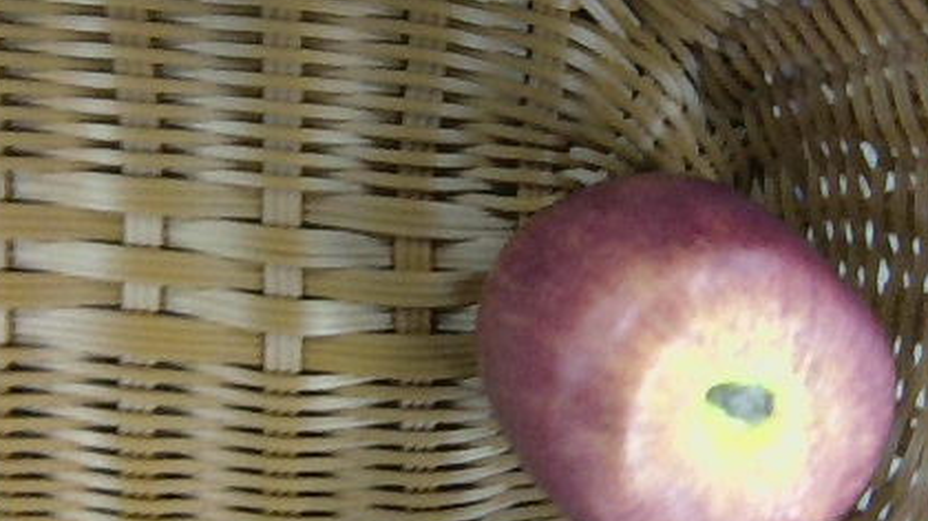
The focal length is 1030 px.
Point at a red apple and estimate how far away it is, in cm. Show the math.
Location: (690, 378)
Opposite edges: (549, 494), (812, 250)
Span in the image = √((812 − 549)² + (494 − 250)²) = 359 px
Physical span ≈ 6.6 cm
Distance = focal length × physical span ÷ span in the image = 1030 × 6.6 ÷ 359 = 18.9 cm
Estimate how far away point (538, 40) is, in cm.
23.1
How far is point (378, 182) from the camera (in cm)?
23.4
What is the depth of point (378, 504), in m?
0.25
